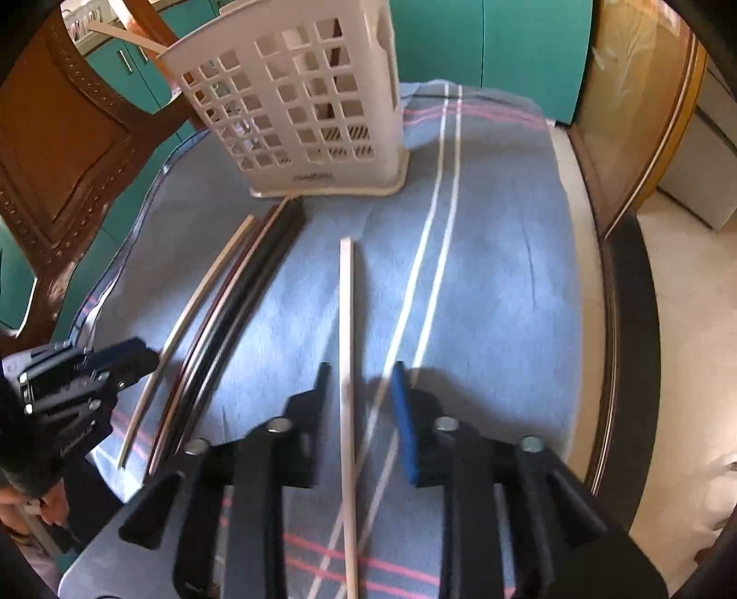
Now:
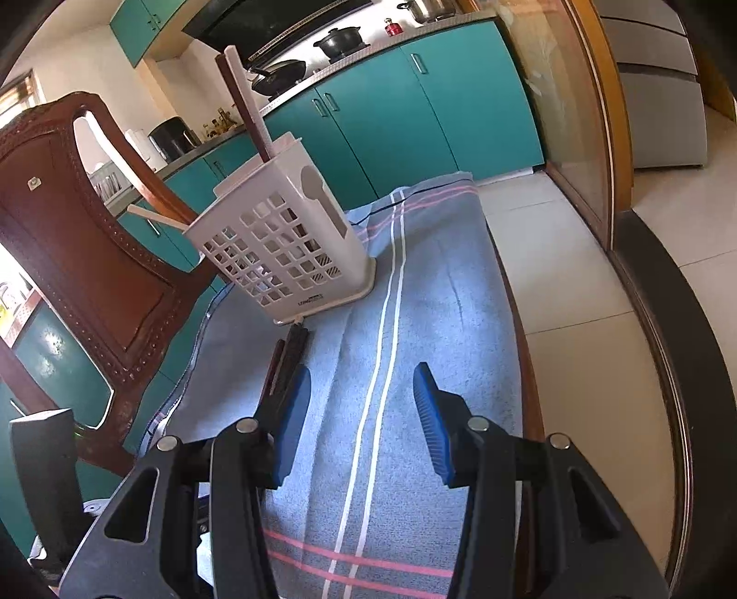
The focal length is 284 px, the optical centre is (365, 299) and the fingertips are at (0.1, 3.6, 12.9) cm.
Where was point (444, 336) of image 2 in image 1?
[506, 303]
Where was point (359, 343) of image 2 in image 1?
[380, 262]
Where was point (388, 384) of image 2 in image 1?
[424, 342]
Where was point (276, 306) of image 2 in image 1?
[260, 173]
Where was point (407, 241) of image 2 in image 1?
[463, 149]
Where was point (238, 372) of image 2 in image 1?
[192, 249]
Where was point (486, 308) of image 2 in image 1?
[564, 293]
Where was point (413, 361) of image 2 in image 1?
[460, 321]
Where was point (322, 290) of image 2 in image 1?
[335, 170]
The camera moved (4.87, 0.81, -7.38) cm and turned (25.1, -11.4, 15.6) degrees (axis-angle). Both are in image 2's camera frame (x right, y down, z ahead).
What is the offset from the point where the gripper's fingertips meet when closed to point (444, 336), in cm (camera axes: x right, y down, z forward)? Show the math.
Same point in image 1: (506, 303)
Lens distortion: small
With the camera's turn undone = (506, 303) rotated by (-25.1, 11.4, -15.6) degrees = (615, 387)
Parallax in x = 615 - 444 = 171 px
Pixels from centre = 615 - 365 = 250 px
Depth = (focal length * move right - pixels from centre * move ahead) / parallax = (284 * 4.87 - 250 * (-7.38)) / 171 = (1383.08 - (-1845)) / 171 = 3228.08 / 171 = 18.9 cm
Right of the camera ≈ 5.4 cm
Down from the camera ≈ 2.5 cm
From the fingertips = (right, down, depth) - fingertips = (5.4, 2.5, 18.9) - (0.1, 3.6, 12.9) = (5.3, -1.1, 6.0) cm
Would closing now pinch that exact spot? no
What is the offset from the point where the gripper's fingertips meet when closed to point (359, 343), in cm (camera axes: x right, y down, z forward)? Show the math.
Same point in image 1: (380, 262)
Lens distortion: small
With the camera's turn undone = (380, 262) rotated by (-25.1, 11.4, -15.6) degrees = (446, 378)
Parallax in x = 446 - 359 = 87 px
Pixels from centre = 446 - 365 = 81 px
Depth = (focal length * move right - pixels from centre * move ahead) / parallax = (284 * 4.87 - 81 * (-7.38)) / 87 = (1383.08 - (-597.78)) / 87 = 1980.86 / 87 = 22.8 cm
Right of the camera = (x - centre x) * depth / focal length = (359 - 365) * 22.8 / 284 = -0.5 cm
Down from the camera = (y - centre y) * depth / focal length = (343 - 299) * 22.8 / 284 = 3.5 cm
From the fingertips = (right, down, depth) - fingertips = (-0.5, 3.5, 22.8) - (0.1, 3.6, 12.9) = (-0.6, -0.1, 9.9) cm
Would closing now pinch that exact spot? no
